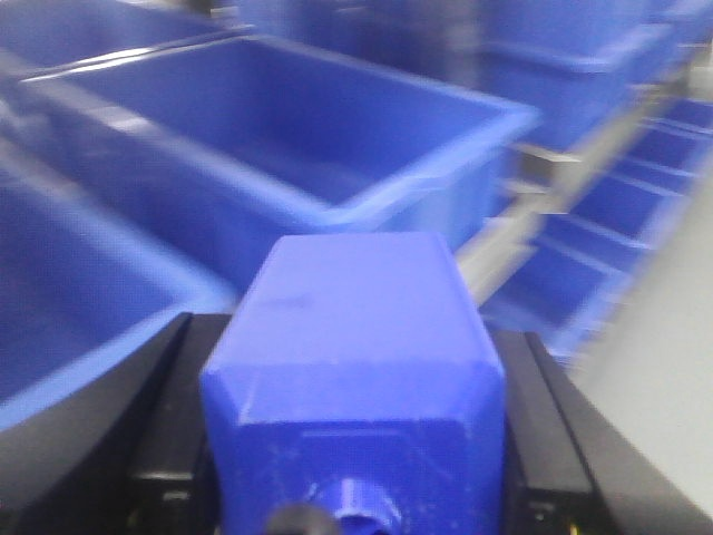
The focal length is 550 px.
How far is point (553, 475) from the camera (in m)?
0.072
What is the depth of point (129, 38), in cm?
95.8
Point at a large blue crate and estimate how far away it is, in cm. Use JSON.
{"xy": [577, 91], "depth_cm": 84.2}
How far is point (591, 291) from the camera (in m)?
1.324
